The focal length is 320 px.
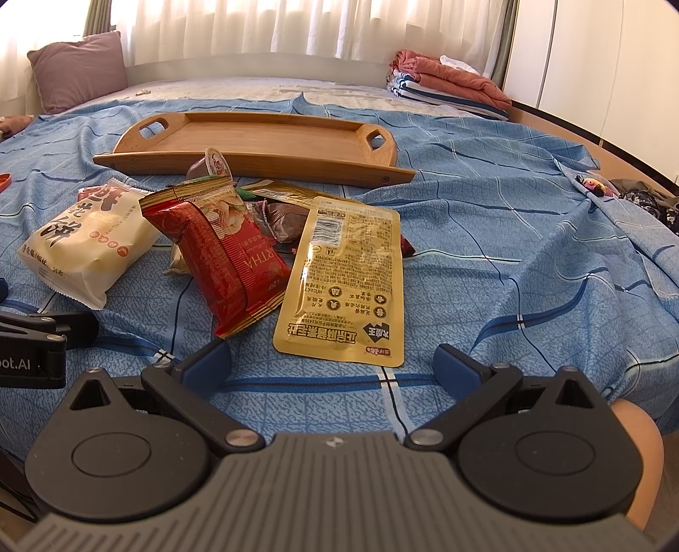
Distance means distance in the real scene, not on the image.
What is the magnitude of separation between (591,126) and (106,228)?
4.329ft

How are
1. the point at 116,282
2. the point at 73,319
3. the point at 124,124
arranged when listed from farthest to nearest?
the point at 124,124, the point at 116,282, the point at 73,319

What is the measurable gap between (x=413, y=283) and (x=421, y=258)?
0.027 meters

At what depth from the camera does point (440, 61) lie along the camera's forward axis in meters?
1.321

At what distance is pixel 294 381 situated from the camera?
13.3cm

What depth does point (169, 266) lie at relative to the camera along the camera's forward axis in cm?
17.8

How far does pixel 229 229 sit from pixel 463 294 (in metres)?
0.149

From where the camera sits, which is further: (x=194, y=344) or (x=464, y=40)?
(x=464, y=40)

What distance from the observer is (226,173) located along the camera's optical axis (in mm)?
283

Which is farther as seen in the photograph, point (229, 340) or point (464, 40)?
point (464, 40)

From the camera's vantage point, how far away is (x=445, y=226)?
28.4cm

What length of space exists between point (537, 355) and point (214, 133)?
0.475 metres

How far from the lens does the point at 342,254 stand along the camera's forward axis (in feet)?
0.618

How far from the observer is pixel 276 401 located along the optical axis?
0.404ft

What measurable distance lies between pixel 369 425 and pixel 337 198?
214 millimetres

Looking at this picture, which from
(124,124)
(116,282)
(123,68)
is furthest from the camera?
(123,68)

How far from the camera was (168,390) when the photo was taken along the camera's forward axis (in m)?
0.069

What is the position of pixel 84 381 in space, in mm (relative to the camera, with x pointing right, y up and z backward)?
(-70, -30, -63)

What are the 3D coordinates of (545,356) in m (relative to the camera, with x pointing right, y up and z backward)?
(0.120, -0.049, -0.149)

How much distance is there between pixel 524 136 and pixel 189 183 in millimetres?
942

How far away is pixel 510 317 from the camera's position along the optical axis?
17.0 centimetres

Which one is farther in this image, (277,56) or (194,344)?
(277,56)

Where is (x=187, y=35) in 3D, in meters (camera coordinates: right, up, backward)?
(-0.806, 1.277, -1.211)
